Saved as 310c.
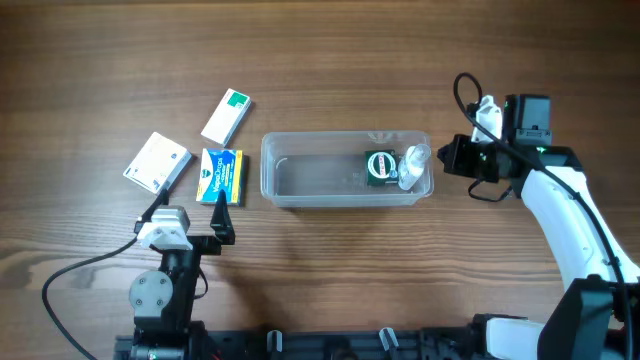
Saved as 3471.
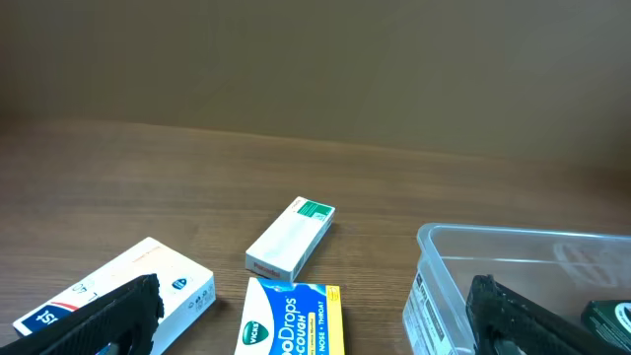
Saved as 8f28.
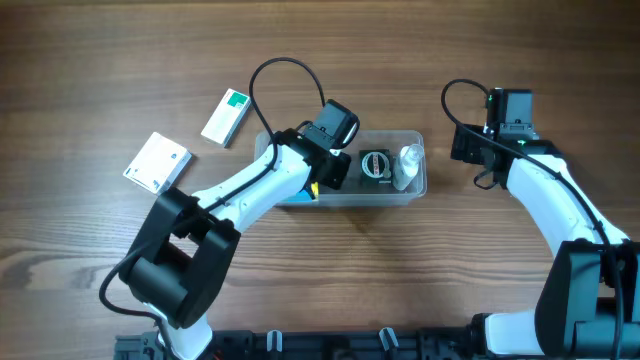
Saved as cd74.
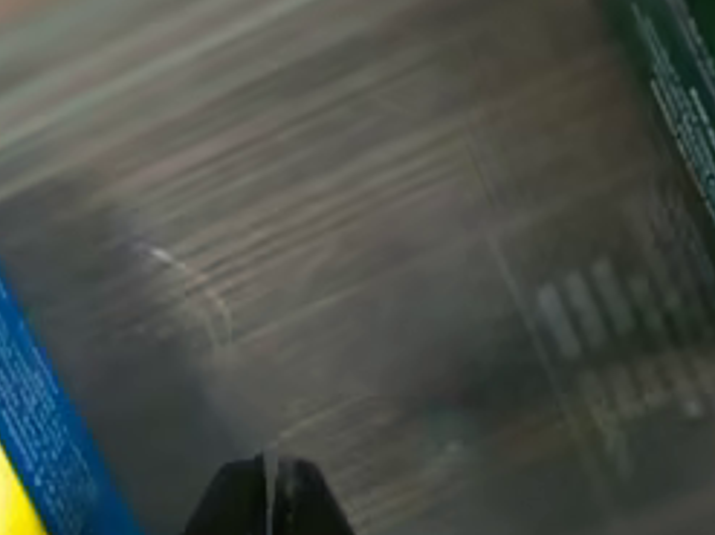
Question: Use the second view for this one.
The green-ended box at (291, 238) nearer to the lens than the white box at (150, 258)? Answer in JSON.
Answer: {"answer": false}

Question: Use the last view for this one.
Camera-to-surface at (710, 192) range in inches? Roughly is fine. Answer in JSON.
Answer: {"answer_in": 5}

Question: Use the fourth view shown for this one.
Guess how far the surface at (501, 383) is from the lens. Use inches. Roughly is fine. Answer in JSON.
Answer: {"answer_in": 5}

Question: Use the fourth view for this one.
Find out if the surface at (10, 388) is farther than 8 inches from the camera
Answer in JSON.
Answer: {"answer": false}

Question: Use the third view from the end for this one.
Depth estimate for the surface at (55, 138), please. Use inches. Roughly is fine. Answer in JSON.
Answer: {"answer_in": 20}

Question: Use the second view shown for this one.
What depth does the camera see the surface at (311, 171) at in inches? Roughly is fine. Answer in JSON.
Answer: {"answer_in": 20}

